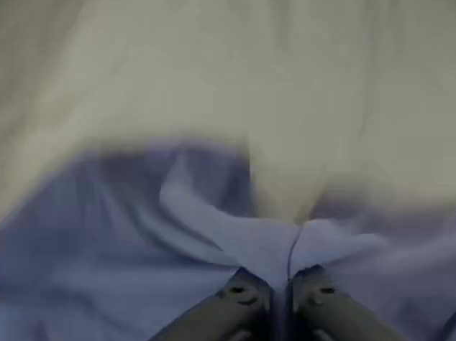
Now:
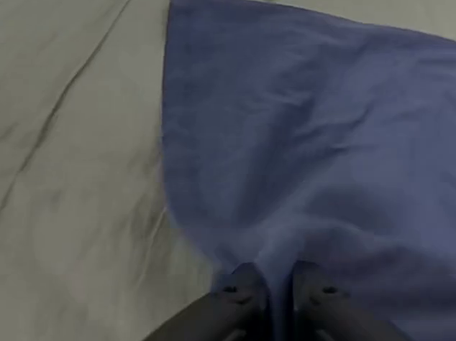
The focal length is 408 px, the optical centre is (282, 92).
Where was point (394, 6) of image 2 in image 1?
out of view
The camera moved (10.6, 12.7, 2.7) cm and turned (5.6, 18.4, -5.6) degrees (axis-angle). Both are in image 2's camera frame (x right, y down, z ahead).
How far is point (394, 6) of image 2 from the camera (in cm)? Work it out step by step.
In image 1: out of view, so can't triangulate
Estimated depth: about 49.5 cm
